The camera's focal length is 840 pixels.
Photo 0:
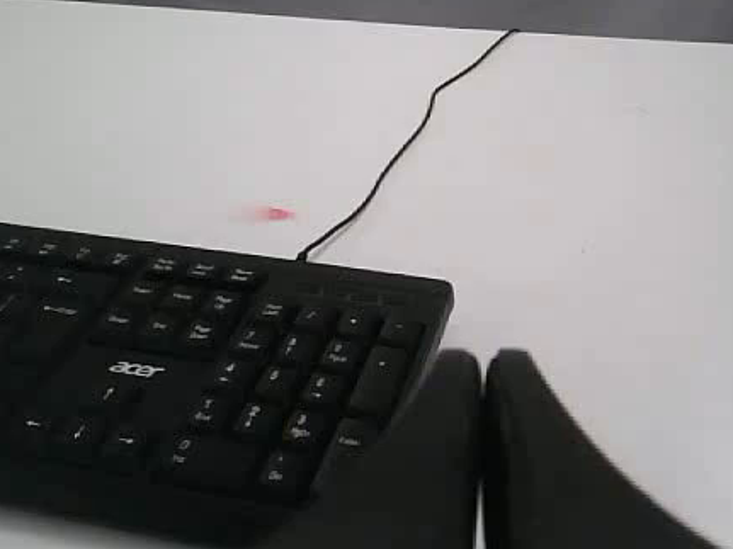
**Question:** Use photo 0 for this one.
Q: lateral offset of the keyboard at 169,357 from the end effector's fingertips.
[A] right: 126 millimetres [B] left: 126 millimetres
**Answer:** B

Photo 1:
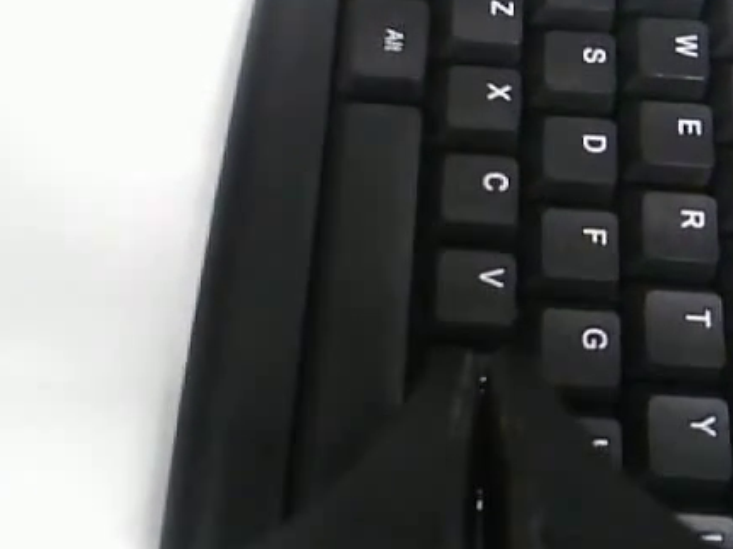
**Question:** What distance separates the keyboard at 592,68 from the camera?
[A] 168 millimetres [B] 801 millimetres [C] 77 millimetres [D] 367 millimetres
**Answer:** A

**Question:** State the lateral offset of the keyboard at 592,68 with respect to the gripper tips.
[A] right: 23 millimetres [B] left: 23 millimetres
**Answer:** A

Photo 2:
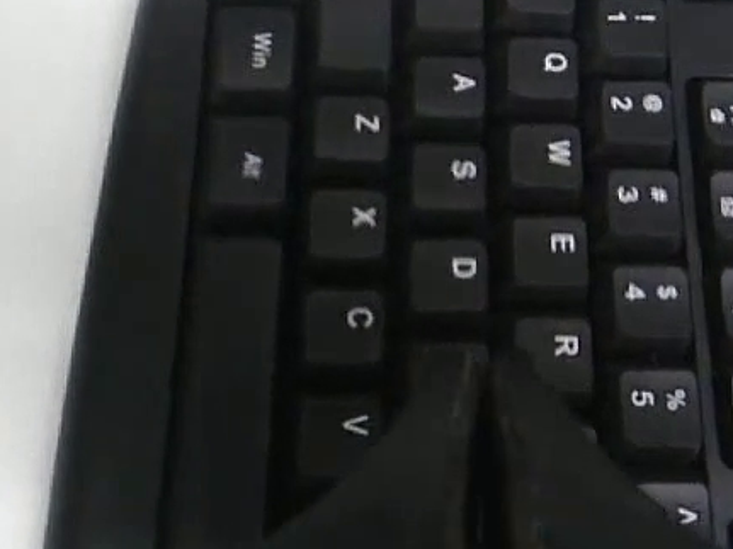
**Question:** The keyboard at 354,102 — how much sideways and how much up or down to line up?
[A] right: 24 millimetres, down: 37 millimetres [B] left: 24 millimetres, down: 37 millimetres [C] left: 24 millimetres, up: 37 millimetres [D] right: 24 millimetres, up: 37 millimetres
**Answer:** C

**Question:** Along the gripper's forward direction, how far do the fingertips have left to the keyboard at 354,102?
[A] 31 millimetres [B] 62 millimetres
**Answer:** B

